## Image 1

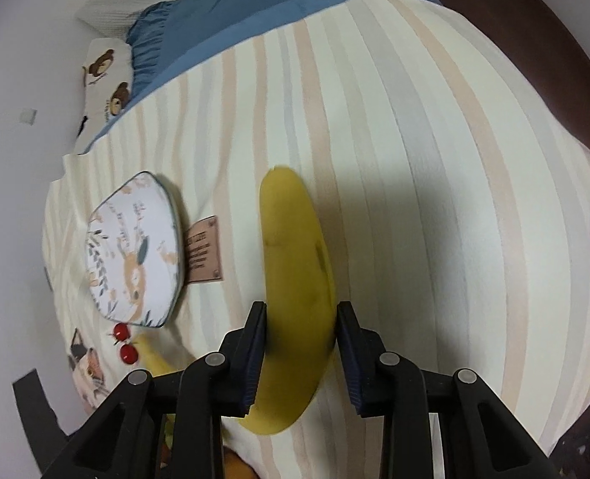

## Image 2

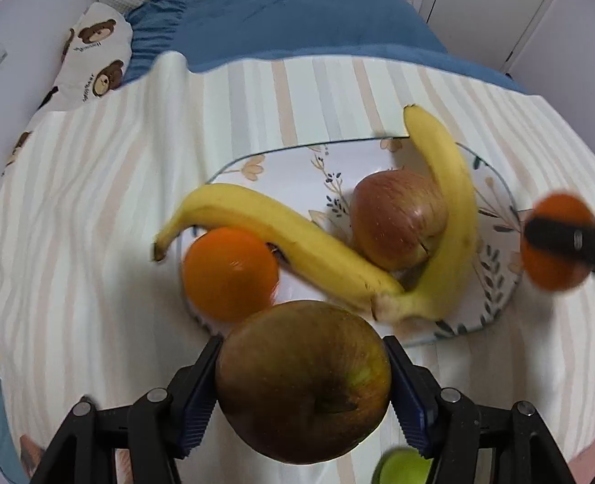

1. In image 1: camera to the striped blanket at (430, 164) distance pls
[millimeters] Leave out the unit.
108
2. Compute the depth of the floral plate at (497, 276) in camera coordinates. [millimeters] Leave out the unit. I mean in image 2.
177
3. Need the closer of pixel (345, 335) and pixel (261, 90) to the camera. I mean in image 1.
pixel (345, 335)
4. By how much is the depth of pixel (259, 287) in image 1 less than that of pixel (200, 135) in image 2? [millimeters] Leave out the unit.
60
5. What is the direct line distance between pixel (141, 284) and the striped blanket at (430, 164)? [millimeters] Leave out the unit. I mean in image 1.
298
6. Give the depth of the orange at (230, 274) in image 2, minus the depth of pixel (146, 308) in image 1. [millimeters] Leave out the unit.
-95
